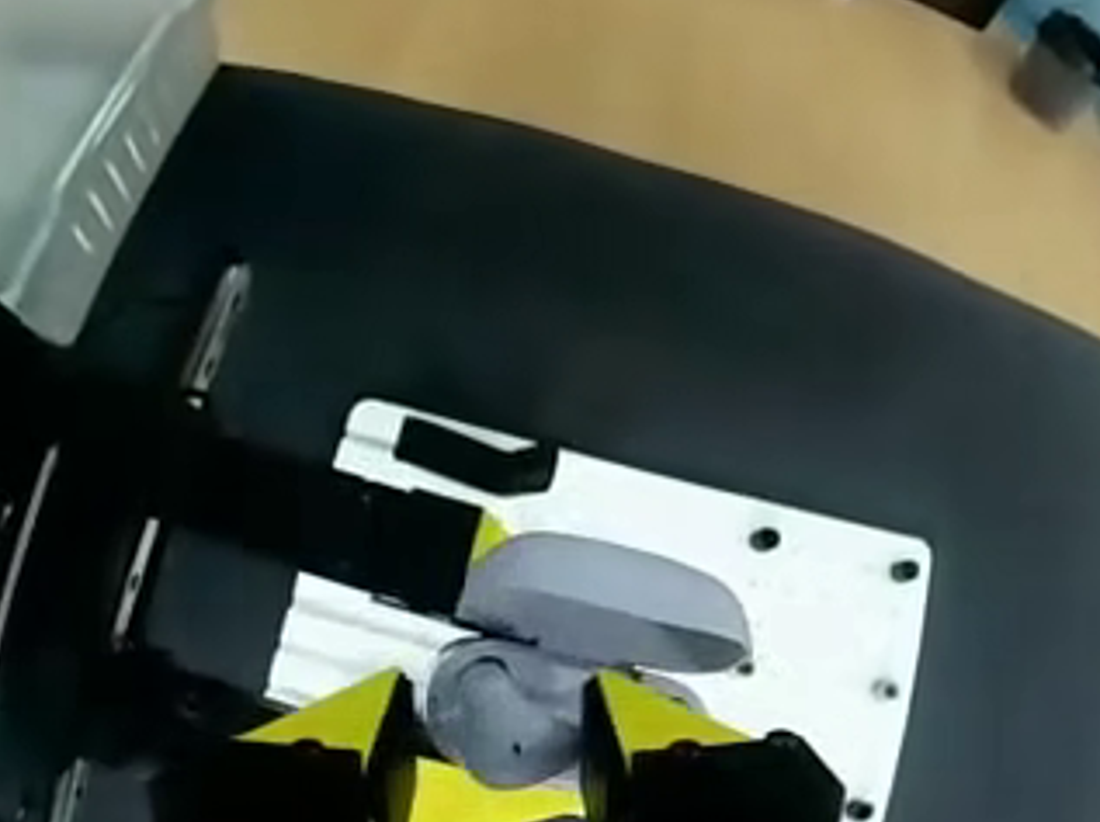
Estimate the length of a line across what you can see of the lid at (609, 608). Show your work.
True size ≈ 4.6 cm
Edges: (470, 571), (751, 647)
Size in the image = √((751 − 470)² + (647 − 571)²) = 291 px
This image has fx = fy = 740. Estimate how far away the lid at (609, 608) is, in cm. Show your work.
Depth = focal length × true size / size in the image = 740 × 4.6 / 291 = 11.7 cm
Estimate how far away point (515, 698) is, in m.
0.12
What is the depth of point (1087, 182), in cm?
148.1
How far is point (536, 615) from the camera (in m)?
0.11
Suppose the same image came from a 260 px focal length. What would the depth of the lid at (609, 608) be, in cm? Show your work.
Depth = focal length × true size / size in the image = 260 × 4.6 / 291 = 4.1 cm
